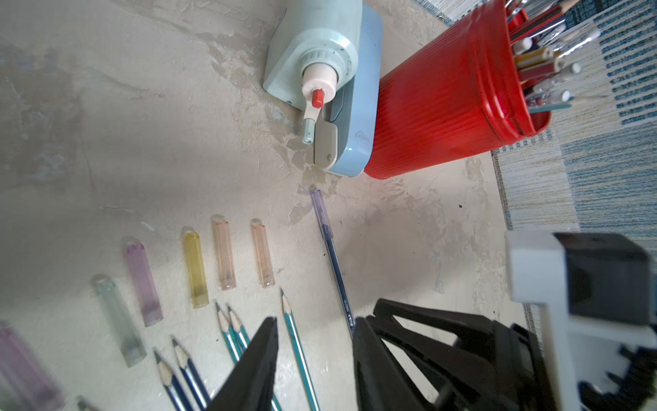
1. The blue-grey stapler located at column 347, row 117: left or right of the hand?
Easy: right.
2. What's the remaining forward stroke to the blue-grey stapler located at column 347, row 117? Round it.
Something like 15 cm.
